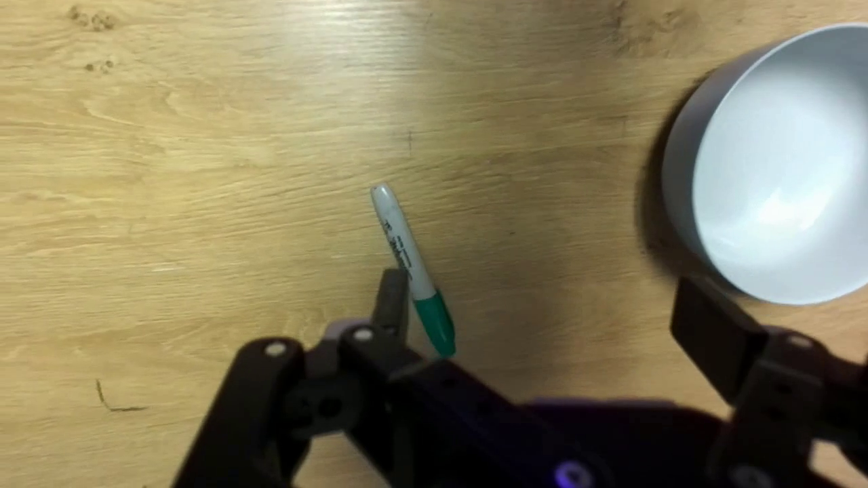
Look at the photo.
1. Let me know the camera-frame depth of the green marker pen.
~14.4 in
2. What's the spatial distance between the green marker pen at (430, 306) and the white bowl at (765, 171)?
~10.8 in
